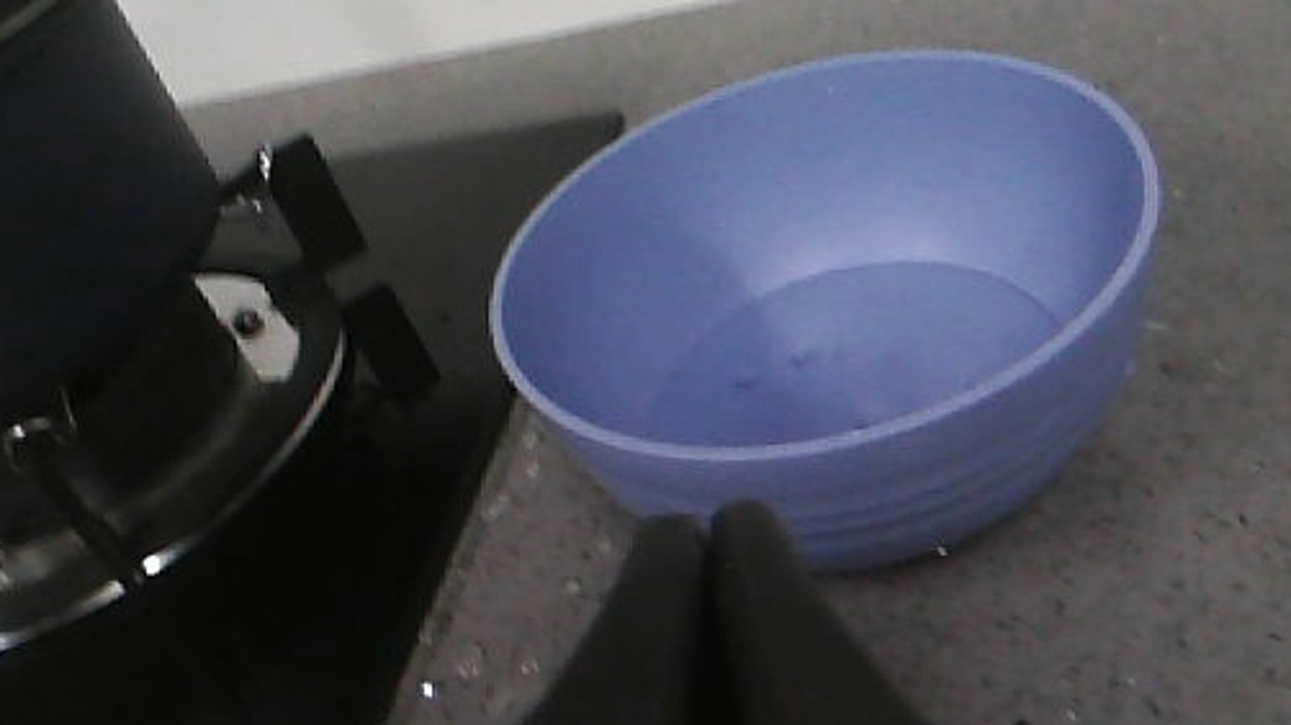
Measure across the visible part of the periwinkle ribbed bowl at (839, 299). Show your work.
True span ≈ 14.6 cm
Edges: (510, 249), (1135, 346)
Span in the image = √((1135 − 510)² + (346 − 249)²) = 632 px
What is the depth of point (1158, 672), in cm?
25.1
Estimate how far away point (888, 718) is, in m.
0.078
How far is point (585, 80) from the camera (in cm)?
54.8
